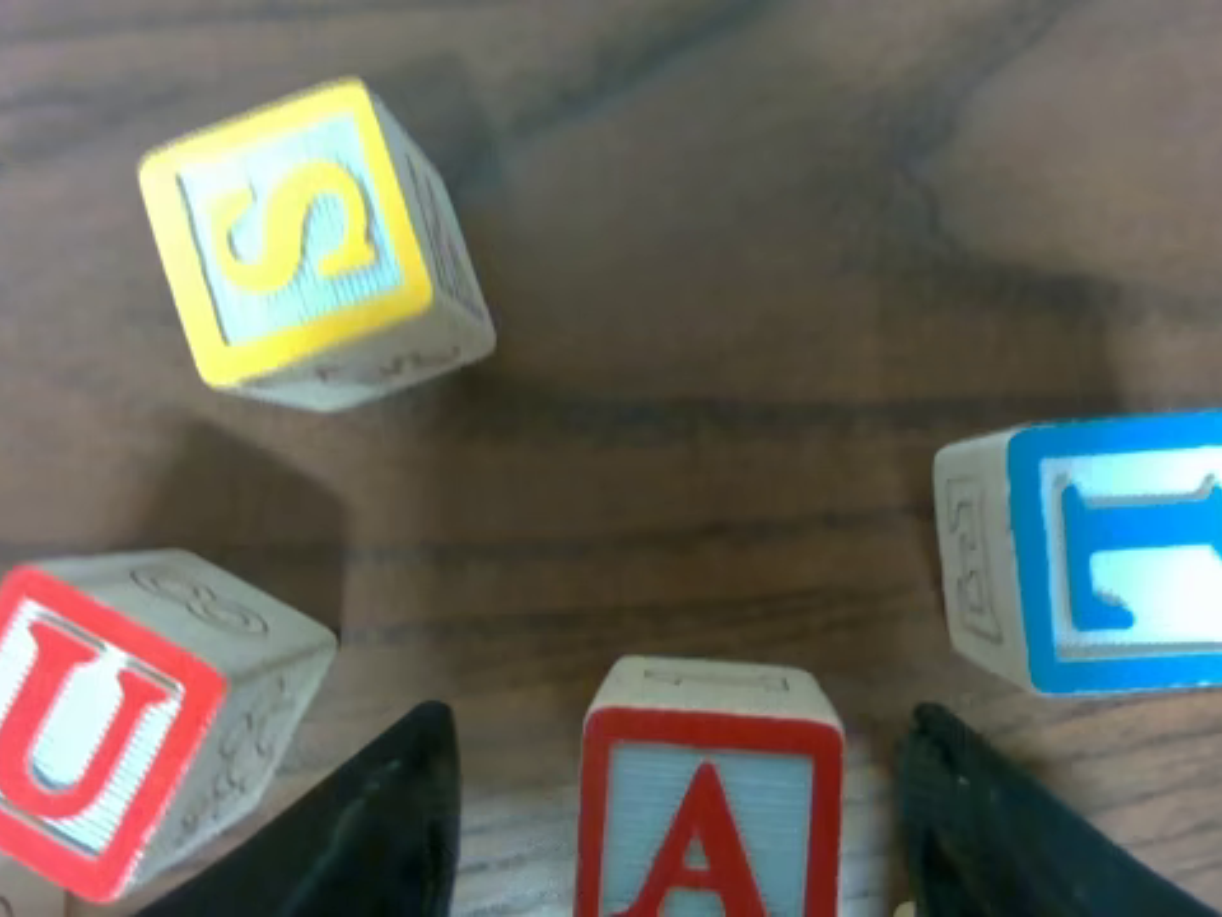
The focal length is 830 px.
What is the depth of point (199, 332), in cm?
9.7
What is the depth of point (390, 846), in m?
0.075
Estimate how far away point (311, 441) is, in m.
0.127
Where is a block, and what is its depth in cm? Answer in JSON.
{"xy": [322, 281], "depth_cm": 9.6}
